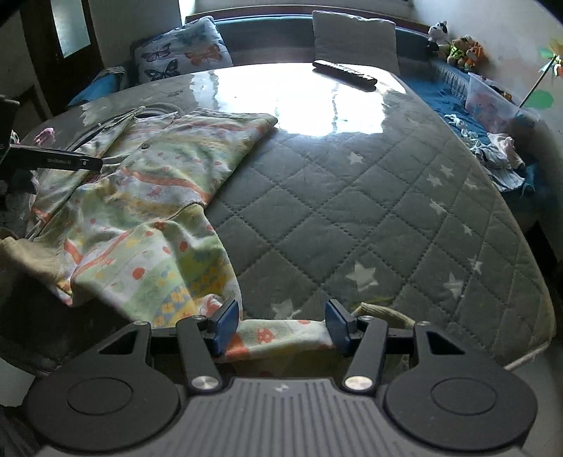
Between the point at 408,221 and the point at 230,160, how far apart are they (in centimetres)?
19.5

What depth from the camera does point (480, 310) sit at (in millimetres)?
170

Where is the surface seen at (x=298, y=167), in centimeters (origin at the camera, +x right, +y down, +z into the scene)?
(1.9, -8.6, 28.1)

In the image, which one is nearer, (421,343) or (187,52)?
(421,343)

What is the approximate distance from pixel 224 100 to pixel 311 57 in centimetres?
152.9

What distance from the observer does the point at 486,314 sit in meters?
0.167

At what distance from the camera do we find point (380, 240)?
0.704 ft

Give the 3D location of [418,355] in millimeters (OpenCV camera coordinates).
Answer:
(40, 32, 64)

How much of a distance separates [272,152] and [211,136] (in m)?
0.088

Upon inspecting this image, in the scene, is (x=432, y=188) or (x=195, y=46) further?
(x=195, y=46)

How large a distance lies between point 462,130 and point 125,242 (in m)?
1.332

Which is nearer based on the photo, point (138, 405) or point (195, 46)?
point (138, 405)

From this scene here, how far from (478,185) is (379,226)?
177mm

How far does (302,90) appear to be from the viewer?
1.349 ft

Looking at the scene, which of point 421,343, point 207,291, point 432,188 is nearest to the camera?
point 421,343

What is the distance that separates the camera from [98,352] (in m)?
0.060

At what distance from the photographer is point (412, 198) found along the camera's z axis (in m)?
0.243

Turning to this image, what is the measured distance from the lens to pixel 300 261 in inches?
8.24

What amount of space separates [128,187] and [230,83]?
342 millimetres

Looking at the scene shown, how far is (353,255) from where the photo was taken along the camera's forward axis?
209 millimetres

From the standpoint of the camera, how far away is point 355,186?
0.261 m

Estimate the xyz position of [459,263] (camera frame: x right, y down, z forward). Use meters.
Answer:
(0.161, 0.016, 0.196)

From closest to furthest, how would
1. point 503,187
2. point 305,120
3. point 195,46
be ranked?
point 305,120 < point 503,187 < point 195,46
